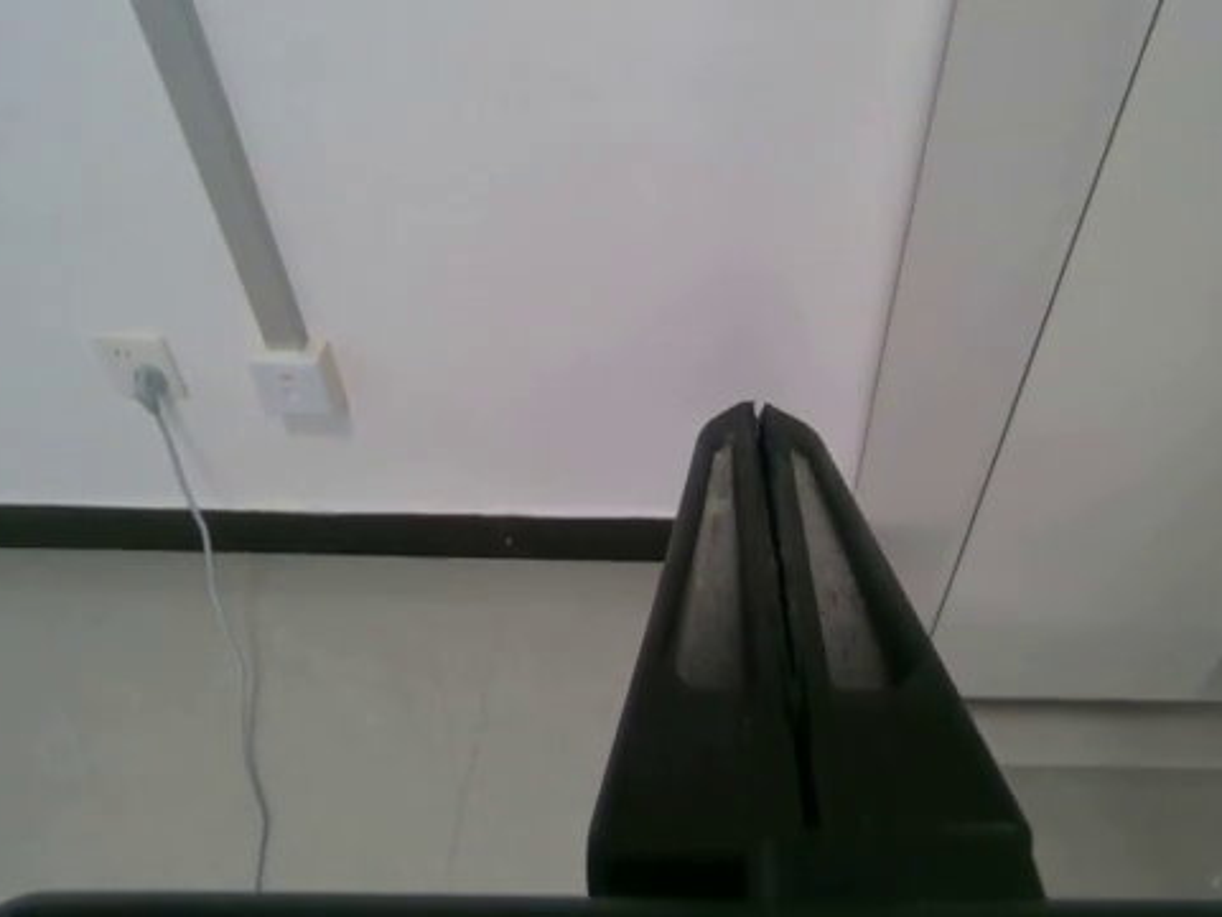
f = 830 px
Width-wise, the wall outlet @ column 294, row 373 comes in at 2.5 inches.
